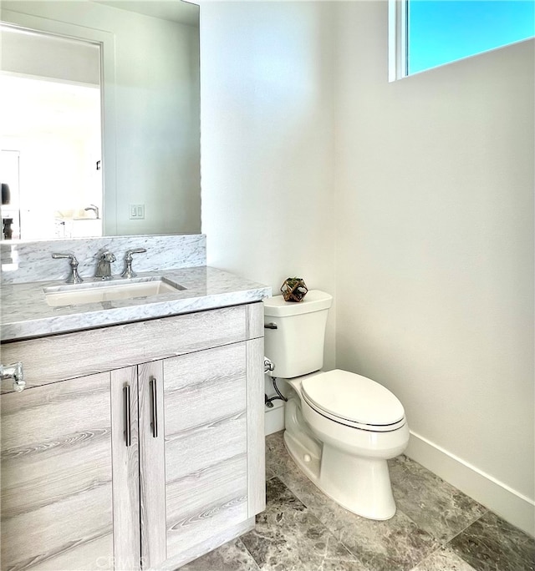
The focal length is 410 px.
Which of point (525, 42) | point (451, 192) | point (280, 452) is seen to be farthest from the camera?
point (280, 452)

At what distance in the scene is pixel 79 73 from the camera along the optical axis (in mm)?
1547

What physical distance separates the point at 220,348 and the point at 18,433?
22.3 inches

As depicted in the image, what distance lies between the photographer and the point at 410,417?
1.91 meters

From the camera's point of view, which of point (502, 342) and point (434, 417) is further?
point (434, 417)

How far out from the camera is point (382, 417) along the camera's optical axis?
4.90ft

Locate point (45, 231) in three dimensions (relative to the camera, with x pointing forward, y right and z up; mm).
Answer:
(1500, -803, 195)

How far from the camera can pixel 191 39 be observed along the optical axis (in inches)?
68.0

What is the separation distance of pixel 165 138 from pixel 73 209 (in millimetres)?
484

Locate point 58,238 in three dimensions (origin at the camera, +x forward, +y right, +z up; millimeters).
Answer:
(1523, -767, 174)

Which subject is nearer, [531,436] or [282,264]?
[531,436]

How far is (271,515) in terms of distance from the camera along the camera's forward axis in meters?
1.57

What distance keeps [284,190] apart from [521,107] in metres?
1.01

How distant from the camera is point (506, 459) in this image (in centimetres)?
154

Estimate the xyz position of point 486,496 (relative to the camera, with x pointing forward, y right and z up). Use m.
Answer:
(1.60, 0.85, -0.82)

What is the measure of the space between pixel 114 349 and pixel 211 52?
1.34 metres

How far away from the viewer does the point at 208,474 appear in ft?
4.35

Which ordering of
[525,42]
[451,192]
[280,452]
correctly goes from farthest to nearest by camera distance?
[280,452], [451,192], [525,42]

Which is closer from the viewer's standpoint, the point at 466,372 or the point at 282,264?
the point at 466,372

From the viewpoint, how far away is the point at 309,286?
2174 mm

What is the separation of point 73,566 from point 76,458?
314 millimetres

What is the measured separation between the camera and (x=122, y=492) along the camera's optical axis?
1.18 metres

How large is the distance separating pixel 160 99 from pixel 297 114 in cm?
67
